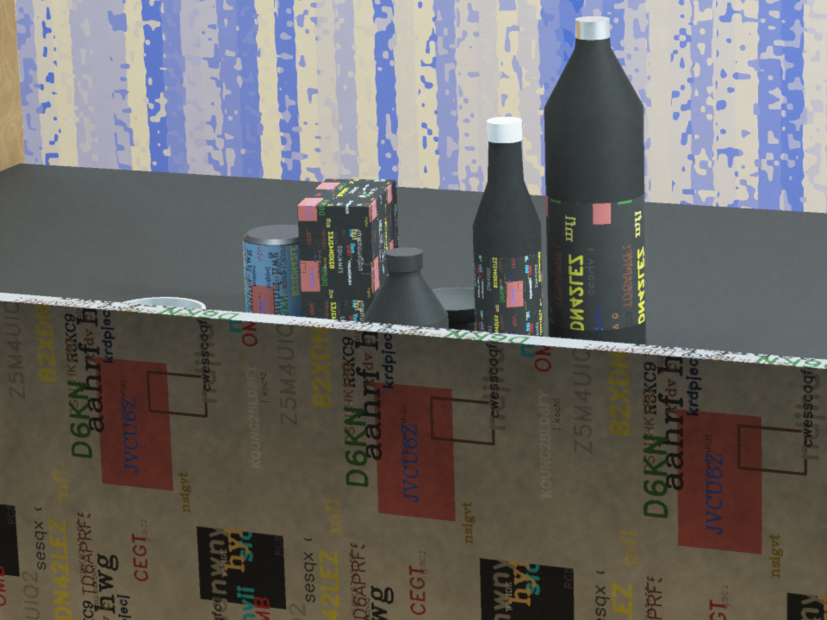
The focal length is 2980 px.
Range to the spot at pixel (583, 244)?

8.6 feet

For this image, determine the depth of the bottle @ (507, 241).

8.5 feet

What's the distance from my viewpoint to the spot at pixel (576, 313)?

8.7 feet

distance camera the spot at pixel (495, 247)

8.5 feet

